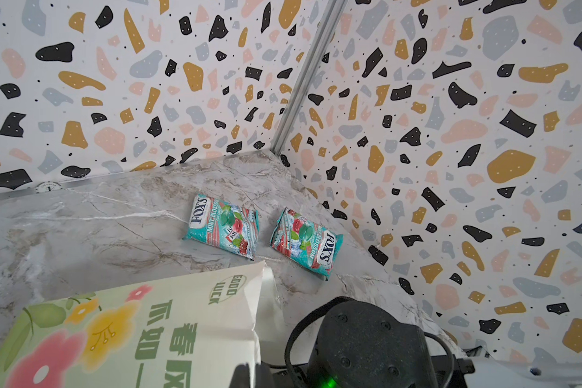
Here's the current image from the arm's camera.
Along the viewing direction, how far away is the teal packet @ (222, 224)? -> about 522 mm
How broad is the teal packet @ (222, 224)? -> about 140 mm
